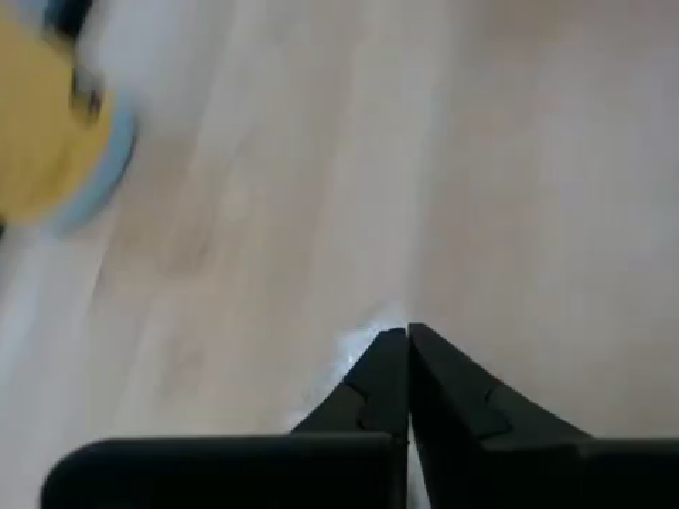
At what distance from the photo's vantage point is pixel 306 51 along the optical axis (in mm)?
246

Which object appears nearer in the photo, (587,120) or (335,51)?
(587,120)

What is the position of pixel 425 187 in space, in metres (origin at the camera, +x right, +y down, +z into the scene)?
(0.036, -0.028, 0.192)

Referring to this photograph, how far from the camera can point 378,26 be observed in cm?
22.9

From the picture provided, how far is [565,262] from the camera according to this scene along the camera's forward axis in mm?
159

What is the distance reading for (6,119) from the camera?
23.1 cm

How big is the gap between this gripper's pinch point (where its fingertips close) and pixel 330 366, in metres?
0.084

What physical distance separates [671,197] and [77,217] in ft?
0.988

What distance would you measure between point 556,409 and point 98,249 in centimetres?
25.0

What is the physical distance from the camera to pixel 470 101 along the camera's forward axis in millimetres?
194

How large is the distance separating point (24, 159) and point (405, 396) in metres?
0.256

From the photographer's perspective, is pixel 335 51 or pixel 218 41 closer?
pixel 335 51

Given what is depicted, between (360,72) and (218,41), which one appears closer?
(360,72)

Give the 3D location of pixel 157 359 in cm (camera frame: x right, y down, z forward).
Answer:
(-8.8, 5.1, 22.6)

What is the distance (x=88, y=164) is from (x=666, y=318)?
288 mm

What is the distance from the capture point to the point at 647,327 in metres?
0.142

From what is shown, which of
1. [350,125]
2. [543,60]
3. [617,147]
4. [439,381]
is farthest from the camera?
[350,125]

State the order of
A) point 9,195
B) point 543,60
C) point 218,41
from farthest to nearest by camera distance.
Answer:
1. point 218,41
2. point 9,195
3. point 543,60

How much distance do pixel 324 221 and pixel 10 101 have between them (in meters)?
0.166

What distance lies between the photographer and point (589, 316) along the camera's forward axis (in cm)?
15.1

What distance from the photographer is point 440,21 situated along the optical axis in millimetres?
214

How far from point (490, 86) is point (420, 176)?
0.157 ft

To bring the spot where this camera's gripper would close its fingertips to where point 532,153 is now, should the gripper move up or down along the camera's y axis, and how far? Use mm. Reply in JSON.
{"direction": "up", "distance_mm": 60}

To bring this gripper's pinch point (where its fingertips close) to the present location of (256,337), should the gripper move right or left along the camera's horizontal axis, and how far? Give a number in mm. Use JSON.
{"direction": "left", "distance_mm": 52}

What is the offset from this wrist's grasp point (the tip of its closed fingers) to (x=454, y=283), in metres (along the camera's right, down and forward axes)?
(0.029, -0.009, 0.065)

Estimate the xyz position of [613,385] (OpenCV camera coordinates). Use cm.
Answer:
(8.8, 4.2, 14.2)

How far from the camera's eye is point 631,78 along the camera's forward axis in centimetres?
16.8
